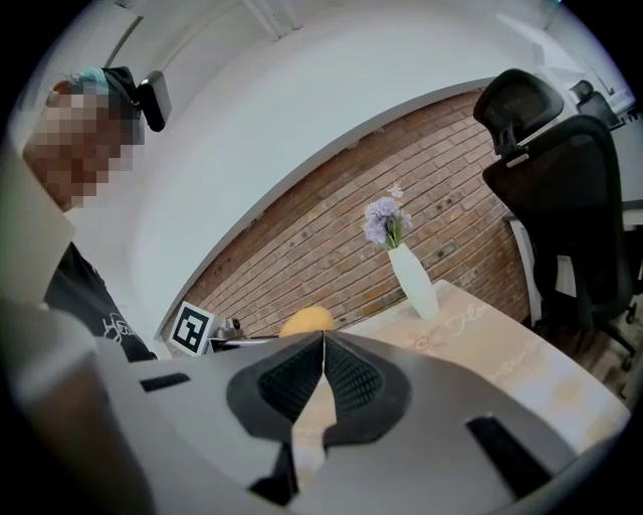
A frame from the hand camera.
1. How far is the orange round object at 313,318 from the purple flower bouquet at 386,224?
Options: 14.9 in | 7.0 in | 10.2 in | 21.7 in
10.2 in
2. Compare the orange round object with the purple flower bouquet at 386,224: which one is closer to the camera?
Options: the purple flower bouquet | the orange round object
the orange round object
